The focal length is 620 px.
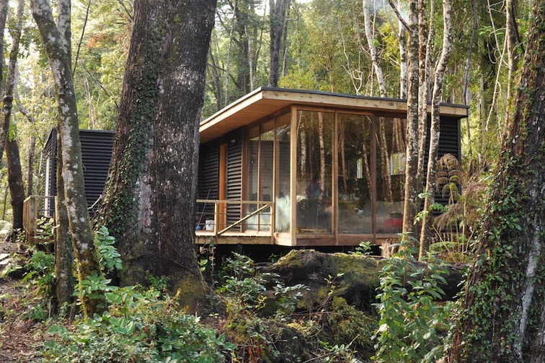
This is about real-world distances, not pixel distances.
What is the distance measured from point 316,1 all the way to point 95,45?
920 cm

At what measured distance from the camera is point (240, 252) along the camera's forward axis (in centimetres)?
1124

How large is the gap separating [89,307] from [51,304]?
1.11 meters

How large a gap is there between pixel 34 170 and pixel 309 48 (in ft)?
57.3

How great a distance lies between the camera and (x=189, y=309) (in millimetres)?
5347

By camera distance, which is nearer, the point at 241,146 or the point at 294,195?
the point at 294,195

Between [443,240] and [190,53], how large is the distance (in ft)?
19.7

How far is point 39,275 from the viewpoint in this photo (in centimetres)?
573

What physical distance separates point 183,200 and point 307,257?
7.67ft

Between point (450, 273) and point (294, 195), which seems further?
point (294, 195)

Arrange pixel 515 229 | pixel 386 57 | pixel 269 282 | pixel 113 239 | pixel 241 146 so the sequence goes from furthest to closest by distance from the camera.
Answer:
pixel 386 57, pixel 241 146, pixel 269 282, pixel 113 239, pixel 515 229

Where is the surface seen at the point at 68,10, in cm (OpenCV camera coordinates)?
(-172, -144, 523)

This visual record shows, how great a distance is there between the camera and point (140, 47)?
5.78 meters

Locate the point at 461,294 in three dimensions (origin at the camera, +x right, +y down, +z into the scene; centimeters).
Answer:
(132, 79, 438)

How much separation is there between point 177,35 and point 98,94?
70.5 ft

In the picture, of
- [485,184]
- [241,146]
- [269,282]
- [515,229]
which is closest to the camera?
[515,229]

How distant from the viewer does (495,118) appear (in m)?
18.2

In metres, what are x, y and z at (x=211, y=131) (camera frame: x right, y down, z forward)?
(-1.47, -1.21, 15.03)

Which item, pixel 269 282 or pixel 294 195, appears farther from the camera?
pixel 294 195

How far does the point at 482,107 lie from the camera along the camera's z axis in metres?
18.2

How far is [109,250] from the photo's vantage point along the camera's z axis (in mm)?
4773

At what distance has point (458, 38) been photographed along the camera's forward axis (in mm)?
18017

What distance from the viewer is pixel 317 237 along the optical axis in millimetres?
11235
